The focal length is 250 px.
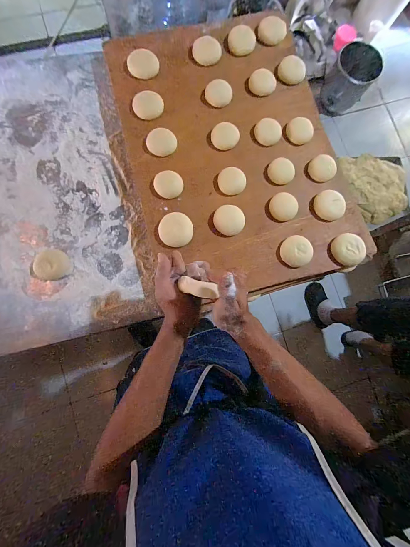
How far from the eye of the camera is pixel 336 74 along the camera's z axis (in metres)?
1.547

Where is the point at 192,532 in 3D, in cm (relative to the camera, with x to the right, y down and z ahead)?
(-1.6, 33.3, 32.1)

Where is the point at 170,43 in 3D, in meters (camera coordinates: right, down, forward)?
(-0.078, -0.517, 0.562)

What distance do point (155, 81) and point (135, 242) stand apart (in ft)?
1.156

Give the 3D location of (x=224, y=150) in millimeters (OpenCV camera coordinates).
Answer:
(41, -256, 520)

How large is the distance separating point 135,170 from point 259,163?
25.8cm

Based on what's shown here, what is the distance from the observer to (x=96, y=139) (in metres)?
0.563

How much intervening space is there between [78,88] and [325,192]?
1.972 feet

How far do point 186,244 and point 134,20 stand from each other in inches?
70.39

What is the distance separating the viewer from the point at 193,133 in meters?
0.522

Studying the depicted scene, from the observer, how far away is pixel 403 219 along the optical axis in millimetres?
1214

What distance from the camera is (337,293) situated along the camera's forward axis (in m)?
1.413

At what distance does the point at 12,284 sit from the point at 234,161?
0.513m

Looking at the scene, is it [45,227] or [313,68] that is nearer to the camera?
[45,227]

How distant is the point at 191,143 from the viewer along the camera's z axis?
0.516 meters

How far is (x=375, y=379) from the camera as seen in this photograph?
1.275 meters

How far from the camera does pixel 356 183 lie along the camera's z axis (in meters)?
1.455

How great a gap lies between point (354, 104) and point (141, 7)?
139.4cm

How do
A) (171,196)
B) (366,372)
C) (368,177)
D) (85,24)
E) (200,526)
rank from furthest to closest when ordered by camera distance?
(85,24) → (368,177) → (366,372) → (171,196) → (200,526)

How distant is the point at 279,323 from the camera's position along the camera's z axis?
138.6 cm

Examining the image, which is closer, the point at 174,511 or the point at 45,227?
the point at 174,511

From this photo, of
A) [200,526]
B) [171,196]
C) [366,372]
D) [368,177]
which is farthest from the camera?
[368,177]

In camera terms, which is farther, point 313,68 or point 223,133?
point 313,68
